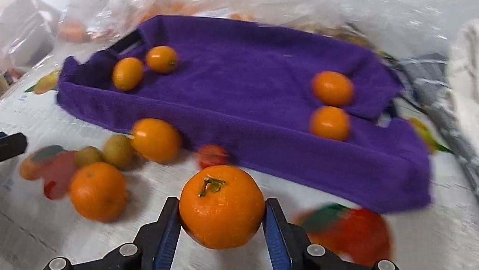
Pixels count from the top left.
Question: For moving the large round stem-topped orange located at (222,204) to the purple towel located at (237,90), state the direction in the image: up or down.
Answer: Up.

Question: Toward the large round stem-topped orange located at (222,204): does the purple towel located at (237,90) go closer to the camera or farther from the camera?
Answer: Closer.

Question: Does the large round stem-topped orange located at (222,204) have a width larger than 9 cm? (Y/N)
Answer: N.

